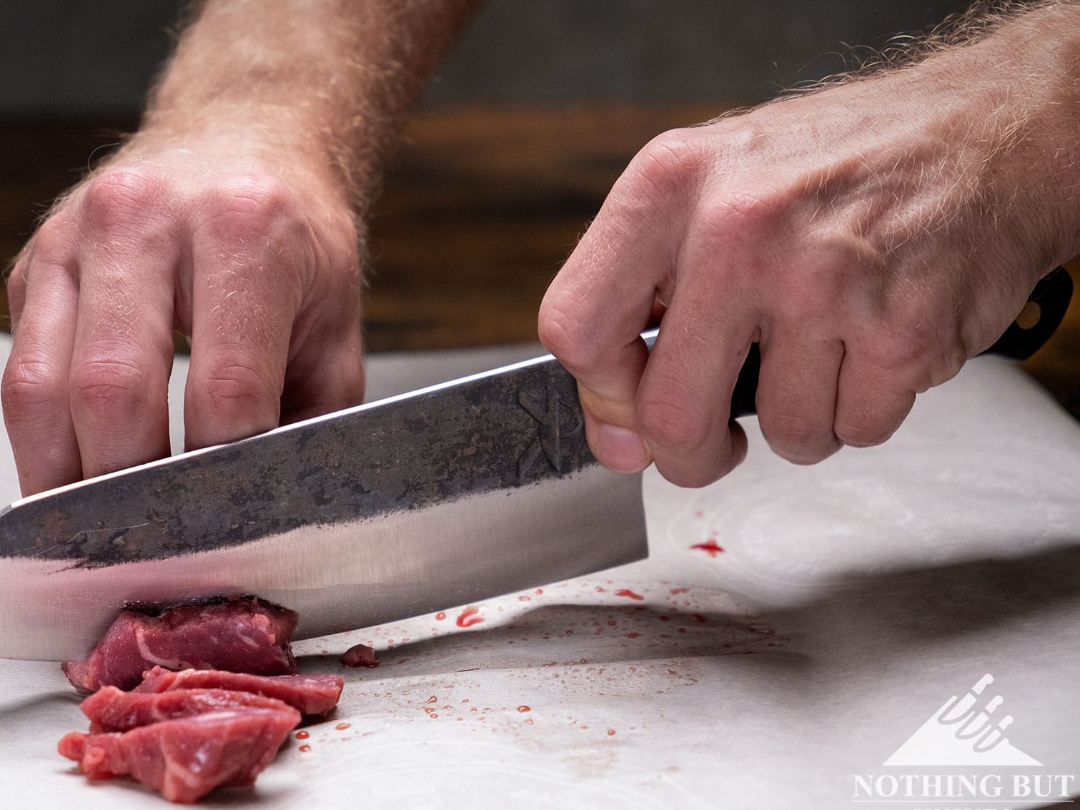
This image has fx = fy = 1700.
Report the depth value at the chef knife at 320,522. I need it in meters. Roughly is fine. Approximately 0.46 meters.
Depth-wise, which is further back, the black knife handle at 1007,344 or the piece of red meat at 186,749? The black knife handle is farther.
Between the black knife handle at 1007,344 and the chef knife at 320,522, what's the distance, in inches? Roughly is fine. About 8 inches.
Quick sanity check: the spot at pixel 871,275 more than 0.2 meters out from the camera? Yes.
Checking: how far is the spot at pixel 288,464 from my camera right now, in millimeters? The camera is 456 millimeters from the spot at pixel 288,464.
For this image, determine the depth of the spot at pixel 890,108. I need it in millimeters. Close to 443 millimeters.
